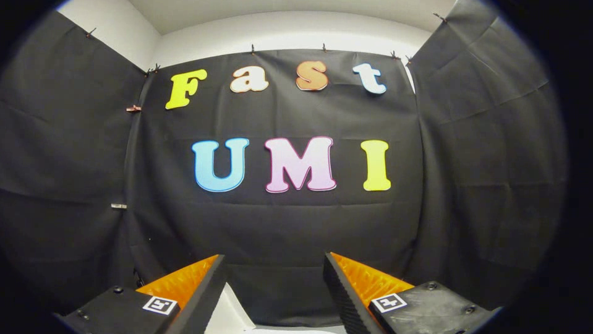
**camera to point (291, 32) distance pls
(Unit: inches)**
60.3 in.

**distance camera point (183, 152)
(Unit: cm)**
Somewhere near 105.8 cm.

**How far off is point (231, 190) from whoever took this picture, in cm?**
About 100.1 cm.

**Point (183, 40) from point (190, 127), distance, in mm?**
Estimated: 1556 mm.

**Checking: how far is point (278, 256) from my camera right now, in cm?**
About 93.3 cm.

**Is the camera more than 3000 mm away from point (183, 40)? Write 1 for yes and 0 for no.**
0

